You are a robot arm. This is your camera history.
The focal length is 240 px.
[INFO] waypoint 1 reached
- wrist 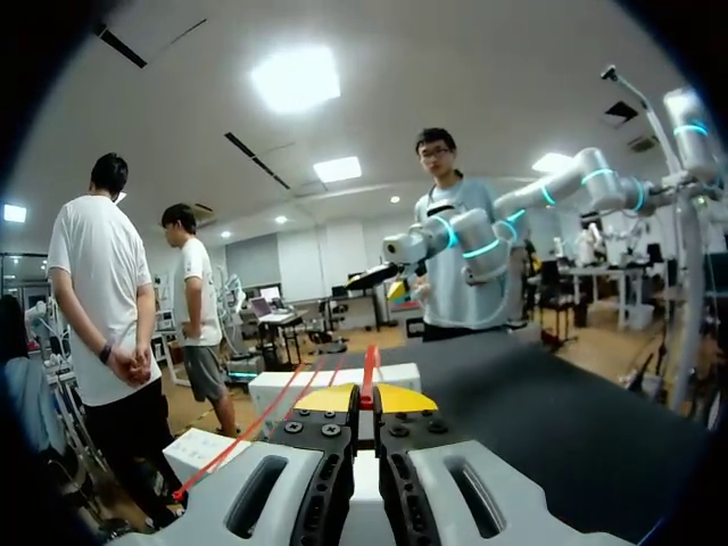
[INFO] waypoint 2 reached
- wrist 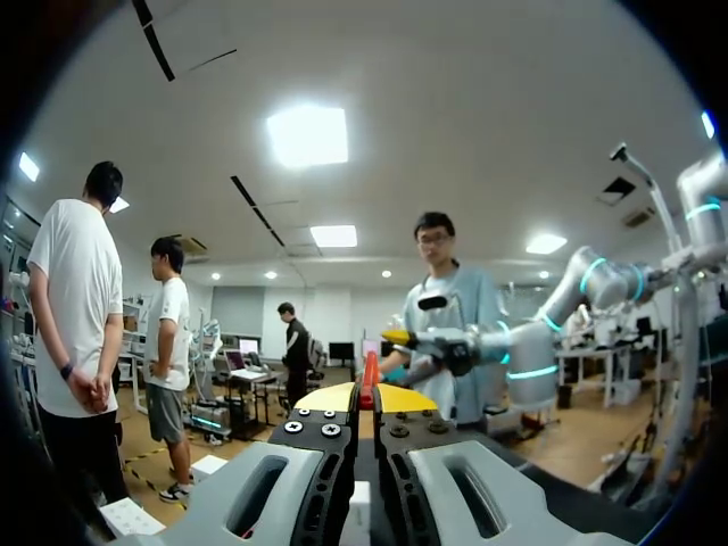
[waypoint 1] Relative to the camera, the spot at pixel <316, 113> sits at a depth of 1.8 metres.
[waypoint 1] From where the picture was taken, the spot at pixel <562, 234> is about 3.9 metres away.
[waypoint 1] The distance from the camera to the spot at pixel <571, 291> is 3.3 metres.
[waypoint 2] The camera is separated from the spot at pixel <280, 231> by 3.1 metres.
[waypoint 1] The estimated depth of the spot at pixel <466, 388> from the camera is 0.4 metres.
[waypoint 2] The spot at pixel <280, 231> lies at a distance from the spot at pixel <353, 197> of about 1.3 metres.
